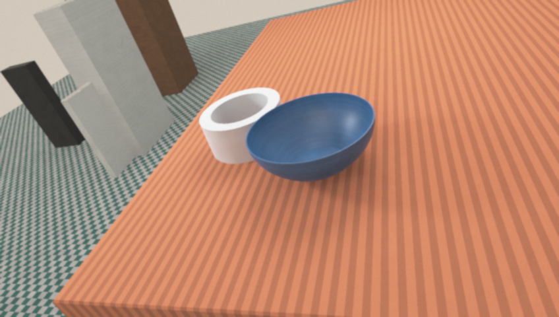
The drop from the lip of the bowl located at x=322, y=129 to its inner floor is 4.9 centimetres.
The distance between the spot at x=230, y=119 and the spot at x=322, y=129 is 14.1 centimetres.
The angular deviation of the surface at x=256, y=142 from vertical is 23 degrees.
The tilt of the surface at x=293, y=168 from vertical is 10 degrees.
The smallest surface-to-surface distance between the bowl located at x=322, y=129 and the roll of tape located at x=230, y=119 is 0.5 centimetres.
